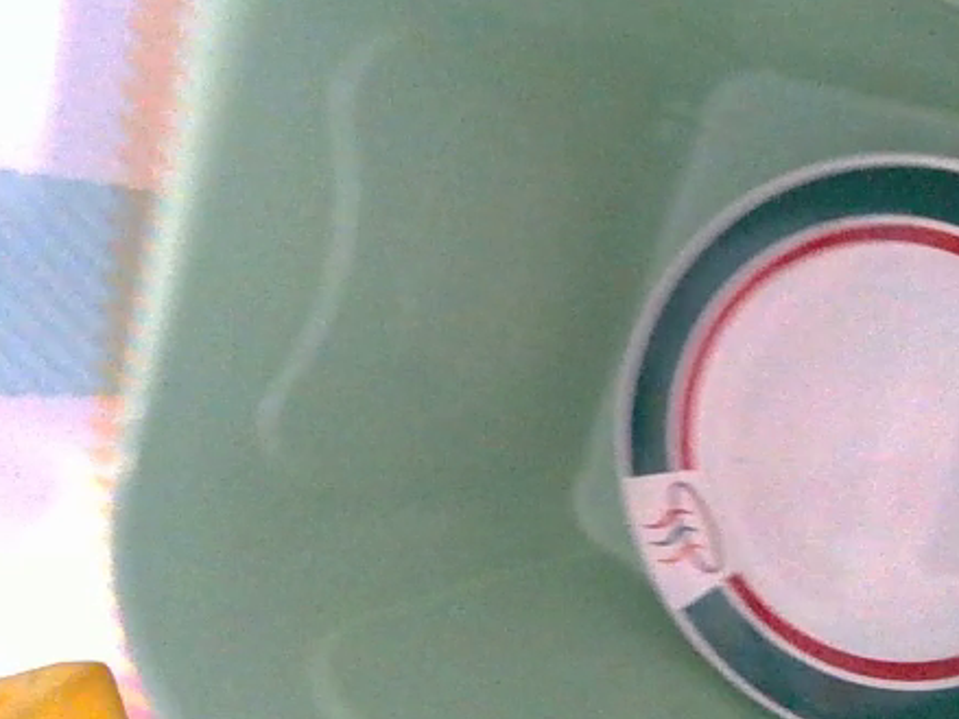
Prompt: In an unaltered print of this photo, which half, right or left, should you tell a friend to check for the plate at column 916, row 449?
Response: right

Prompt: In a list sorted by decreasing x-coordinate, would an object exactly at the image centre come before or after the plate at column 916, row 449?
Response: after

